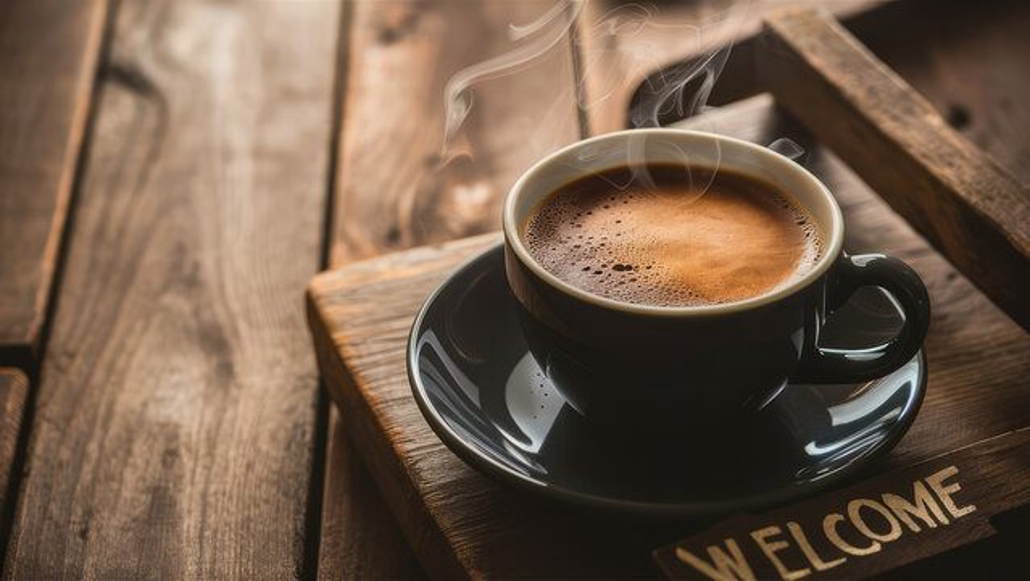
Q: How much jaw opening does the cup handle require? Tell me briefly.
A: 1.1 in
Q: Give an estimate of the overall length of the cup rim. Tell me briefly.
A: Best guess, 3.6 in.
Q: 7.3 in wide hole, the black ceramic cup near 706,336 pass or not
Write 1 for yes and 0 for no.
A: 1
